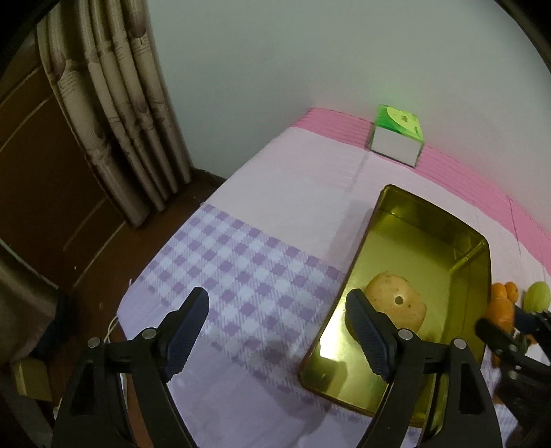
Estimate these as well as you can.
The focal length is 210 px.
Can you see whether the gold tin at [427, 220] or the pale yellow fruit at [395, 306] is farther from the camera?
The gold tin
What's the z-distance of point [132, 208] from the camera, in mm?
803 millimeters
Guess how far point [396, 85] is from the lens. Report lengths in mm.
311 millimeters
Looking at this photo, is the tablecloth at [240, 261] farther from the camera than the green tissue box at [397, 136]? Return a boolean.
False
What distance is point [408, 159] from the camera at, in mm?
315 millimeters
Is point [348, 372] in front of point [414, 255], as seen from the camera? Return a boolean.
True
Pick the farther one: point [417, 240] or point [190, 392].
Point [417, 240]
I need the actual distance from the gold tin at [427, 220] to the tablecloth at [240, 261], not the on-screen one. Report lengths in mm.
240 millimeters
